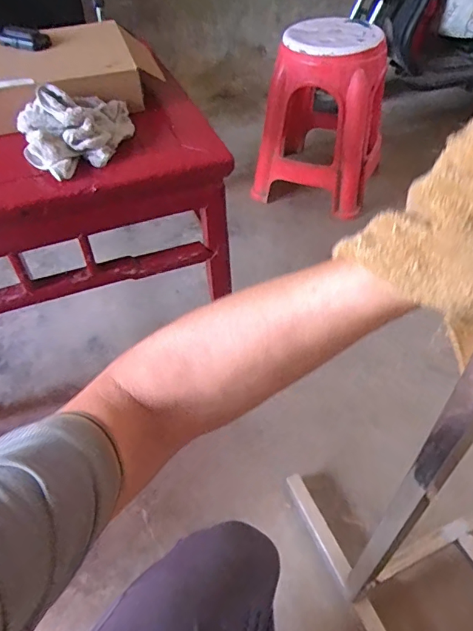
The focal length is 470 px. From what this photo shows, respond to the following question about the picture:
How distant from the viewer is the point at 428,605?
79.7 cm

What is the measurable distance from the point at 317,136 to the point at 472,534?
1.498 m

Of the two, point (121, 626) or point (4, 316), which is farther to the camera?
point (4, 316)

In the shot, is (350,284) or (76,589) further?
(76,589)

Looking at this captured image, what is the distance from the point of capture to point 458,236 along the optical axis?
22.4 cm

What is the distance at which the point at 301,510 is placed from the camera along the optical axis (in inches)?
35.75

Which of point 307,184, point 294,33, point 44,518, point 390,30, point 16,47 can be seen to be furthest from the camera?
point 390,30

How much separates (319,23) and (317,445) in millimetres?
1199

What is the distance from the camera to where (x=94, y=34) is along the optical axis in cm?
101.0

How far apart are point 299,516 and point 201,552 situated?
1.130 feet

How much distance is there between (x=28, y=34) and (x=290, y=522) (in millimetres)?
1097

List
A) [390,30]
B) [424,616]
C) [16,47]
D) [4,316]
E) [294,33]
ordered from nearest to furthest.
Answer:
[424,616] → [16,47] → [4,316] → [294,33] → [390,30]

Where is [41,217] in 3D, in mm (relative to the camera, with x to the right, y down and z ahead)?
(-322, -162, 755)

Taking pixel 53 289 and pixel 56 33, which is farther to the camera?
pixel 56 33

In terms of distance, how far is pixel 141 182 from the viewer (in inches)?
30.34

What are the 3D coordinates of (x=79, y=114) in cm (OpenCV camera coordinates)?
(-26.5, -33.8, 76.4)

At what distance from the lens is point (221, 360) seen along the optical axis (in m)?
0.288

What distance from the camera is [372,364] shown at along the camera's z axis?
1037 mm

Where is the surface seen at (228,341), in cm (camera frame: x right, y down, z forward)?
(-0.5, 1.6, 28.6)

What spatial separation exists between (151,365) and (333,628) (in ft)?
2.319

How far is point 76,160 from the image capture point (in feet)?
2.524

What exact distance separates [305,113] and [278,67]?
394 mm

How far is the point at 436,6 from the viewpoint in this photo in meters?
1.803
